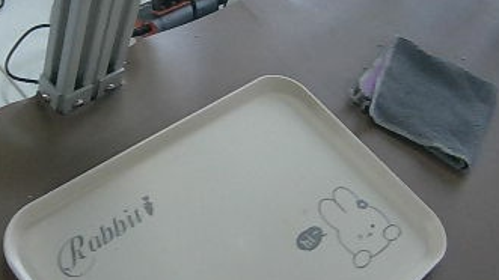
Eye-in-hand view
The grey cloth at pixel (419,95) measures 5 inches across.
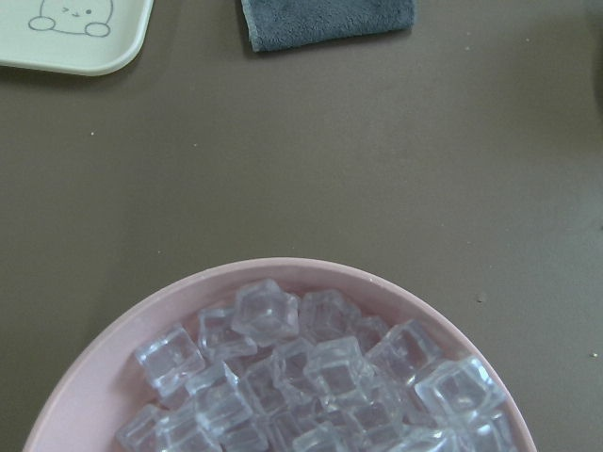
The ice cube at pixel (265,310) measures 1 inch across.
